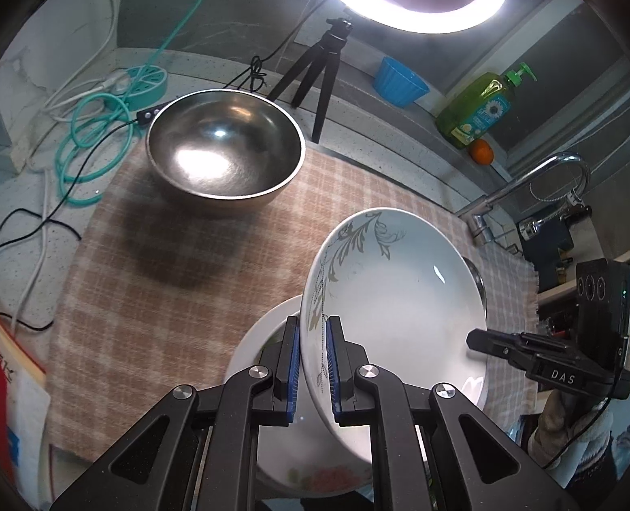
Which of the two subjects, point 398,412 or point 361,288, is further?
point 361,288

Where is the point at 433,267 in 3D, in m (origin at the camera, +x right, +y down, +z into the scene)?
(0.102, 0.010, 0.199)

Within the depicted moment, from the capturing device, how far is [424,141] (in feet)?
1.506

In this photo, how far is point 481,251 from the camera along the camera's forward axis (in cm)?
44.5

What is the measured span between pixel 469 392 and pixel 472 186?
1.856 ft

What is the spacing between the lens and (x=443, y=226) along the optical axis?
0.402 m

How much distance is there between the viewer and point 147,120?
9.61 inches

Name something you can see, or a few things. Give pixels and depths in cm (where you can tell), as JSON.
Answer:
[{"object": "large steel bowl", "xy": [226, 153], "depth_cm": 22.7}, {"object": "floral-rimmed plate", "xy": [319, 478]}, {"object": "checked cloth", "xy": [165, 266], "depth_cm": 19.5}, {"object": "blue cup", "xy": [400, 86], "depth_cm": 36.2}, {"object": "tripod", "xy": [326, 86], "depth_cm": 29.7}]

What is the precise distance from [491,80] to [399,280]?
493mm

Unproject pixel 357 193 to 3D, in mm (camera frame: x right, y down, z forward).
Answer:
(59, -86, 333)

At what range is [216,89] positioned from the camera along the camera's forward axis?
0.202m

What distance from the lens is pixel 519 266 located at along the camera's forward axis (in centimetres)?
52.9

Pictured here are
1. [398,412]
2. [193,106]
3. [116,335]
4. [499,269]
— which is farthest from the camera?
[499,269]

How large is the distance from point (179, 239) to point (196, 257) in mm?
25

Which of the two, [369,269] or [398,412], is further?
[369,269]

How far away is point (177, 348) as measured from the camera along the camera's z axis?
175 millimetres

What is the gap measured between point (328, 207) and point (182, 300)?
0.194m

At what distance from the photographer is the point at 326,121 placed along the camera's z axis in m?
0.430
